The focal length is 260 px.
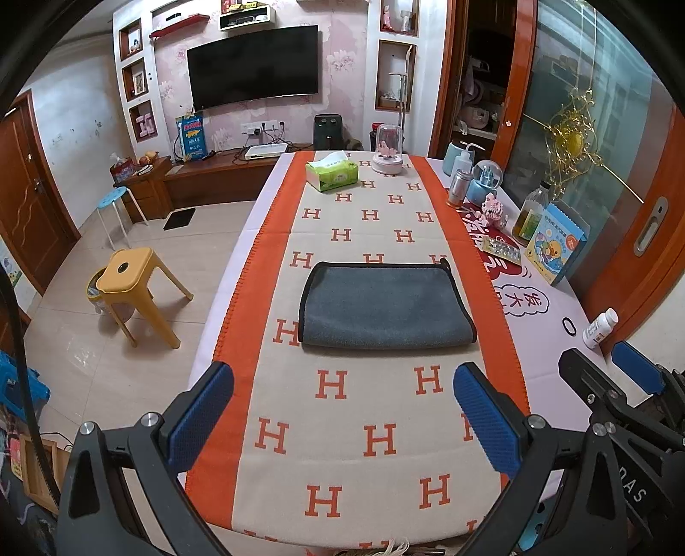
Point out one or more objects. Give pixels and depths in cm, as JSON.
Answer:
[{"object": "H-pattern runner", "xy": [368, 411], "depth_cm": 34.7}, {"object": "bench", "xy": [544, 355], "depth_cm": 39.4}]

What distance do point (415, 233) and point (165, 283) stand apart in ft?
5.24

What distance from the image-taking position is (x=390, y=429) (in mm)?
328

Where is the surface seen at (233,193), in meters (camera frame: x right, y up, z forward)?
(-0.899, 0.807, 1.978)

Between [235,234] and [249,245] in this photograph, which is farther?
[235,234]

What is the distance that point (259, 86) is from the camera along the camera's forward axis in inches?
61.98

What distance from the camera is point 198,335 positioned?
1241 millimetres

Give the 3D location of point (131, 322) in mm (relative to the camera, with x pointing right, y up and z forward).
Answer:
(-1311, -209, 1255)

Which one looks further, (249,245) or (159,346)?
(159,346)

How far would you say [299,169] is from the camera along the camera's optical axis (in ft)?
2.75

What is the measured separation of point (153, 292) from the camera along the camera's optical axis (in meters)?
1.41

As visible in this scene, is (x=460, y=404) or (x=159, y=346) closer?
(x=460, y=404)

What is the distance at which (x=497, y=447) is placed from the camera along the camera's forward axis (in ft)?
0.22

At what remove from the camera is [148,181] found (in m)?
1.67

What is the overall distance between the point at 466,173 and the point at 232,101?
6.681ft

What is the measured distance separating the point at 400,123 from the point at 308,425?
212.1 centimetres

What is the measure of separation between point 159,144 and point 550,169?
2.86m

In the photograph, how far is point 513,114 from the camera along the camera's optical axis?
0.68 m
